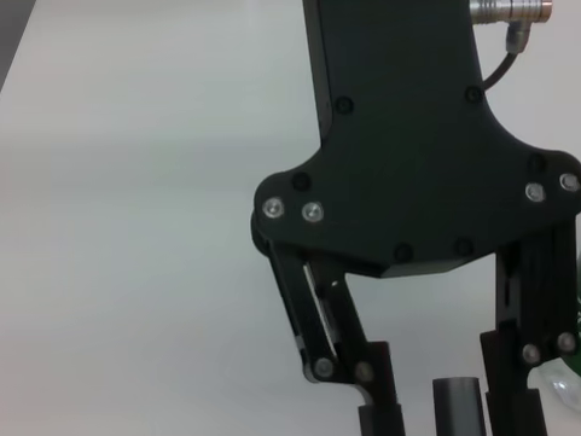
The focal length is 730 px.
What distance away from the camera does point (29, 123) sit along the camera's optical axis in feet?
1.71

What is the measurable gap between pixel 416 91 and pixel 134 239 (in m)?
0.28

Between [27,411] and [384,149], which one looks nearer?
[384,149]

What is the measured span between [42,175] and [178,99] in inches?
4.83

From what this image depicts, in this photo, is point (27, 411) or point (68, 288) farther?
point (68, 288)

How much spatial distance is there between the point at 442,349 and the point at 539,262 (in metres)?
0.20

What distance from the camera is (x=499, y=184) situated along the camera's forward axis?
7.68 inches

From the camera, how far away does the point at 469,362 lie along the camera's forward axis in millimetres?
387

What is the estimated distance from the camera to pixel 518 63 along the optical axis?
0.62 metres

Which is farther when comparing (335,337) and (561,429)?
(561,429)

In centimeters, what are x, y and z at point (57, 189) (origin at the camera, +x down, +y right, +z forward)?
(-1.9, -14.9, 47.0)

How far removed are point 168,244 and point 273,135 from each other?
0.425 ft

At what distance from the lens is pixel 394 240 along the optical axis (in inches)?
7.47

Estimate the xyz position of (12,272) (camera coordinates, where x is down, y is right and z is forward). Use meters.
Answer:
(0.031, -0.156, 0.415)

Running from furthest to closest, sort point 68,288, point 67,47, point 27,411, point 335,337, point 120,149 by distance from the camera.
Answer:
point 67,47 > point 120,149 > point 68,288 > point 27,411 > point 335,337

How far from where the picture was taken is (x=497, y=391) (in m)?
0.20

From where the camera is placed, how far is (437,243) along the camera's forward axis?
0.19 m

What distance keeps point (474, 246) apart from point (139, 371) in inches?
9.04

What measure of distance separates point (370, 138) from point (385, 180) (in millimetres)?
12

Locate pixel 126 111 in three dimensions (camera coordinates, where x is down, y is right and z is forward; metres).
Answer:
(-0.078, -0.120, 0.536)

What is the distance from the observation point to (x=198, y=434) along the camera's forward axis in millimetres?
348

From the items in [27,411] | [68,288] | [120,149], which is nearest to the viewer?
[27,411]

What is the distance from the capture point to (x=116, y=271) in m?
0.42
